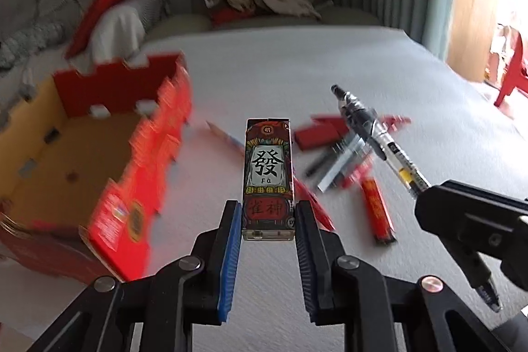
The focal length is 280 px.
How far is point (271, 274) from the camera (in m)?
0.206
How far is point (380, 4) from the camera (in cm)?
105.3
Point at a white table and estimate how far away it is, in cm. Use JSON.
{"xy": [365, 82], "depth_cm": 46.2}
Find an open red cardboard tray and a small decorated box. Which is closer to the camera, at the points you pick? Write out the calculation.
Open red cardboard tray: at (90, 165), depth ≈ 31.0 cm
Small decorated box: at (267, 179), depth ≈ 13.1 cm
Compare the depths: 13.1 < 31.0
Closer: small decorated box
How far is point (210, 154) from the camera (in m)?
0.327
